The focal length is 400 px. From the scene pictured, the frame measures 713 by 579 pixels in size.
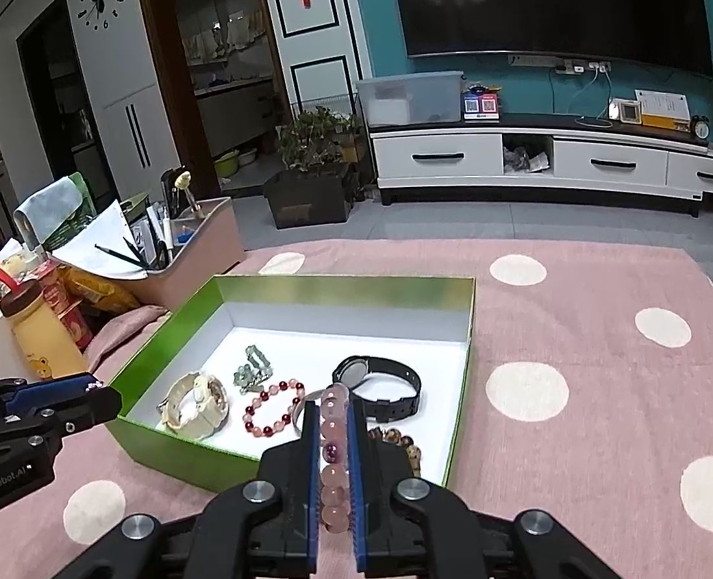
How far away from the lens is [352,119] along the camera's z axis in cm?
193.8

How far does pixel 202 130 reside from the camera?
103.86 inches

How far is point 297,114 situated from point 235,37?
2.344 metres

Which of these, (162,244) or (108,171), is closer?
(162,244)

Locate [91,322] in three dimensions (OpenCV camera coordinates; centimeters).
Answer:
(-40.5, 4.6, 51.5)

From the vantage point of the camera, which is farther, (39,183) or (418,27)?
(39,183)

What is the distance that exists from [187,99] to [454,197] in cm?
198.2

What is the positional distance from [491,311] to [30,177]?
403.3cm

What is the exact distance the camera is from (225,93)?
3.048 meters

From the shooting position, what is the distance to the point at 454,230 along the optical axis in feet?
5.362

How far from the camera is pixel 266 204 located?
2338 mm

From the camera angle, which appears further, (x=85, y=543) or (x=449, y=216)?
(x=449, y=216)

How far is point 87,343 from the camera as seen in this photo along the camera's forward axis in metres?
0.485

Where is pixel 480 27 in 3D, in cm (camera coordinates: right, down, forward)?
(60.7, -126.4, 155.8)

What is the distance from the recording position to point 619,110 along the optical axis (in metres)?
1.537

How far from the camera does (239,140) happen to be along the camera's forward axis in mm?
3323

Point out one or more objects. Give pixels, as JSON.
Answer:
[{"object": "pink bead bracelet", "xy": [332, 461]}]

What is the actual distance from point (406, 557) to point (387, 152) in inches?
73.77
